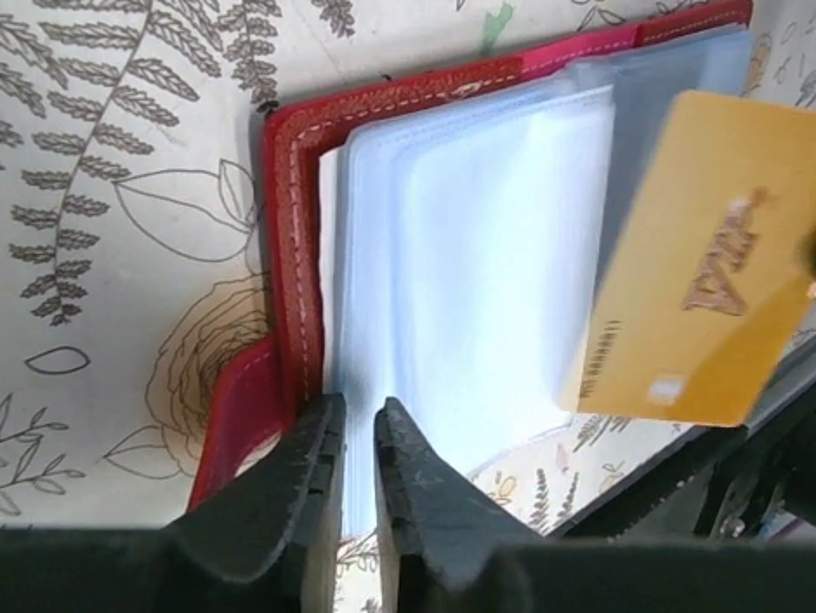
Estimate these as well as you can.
(1) How long is a straight line from the fingertips to the red card holder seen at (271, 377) in meters? Leave out the unit.
Solution: 0.021
(2) is the orange-yellow credit card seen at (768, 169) more right than the gripper fingers
Solution: yes
(3) From the fingertips, how far forward (along the gripper axis) is the orange-yellow credit card in meters? Leave out the unit.
Solution: 0.045
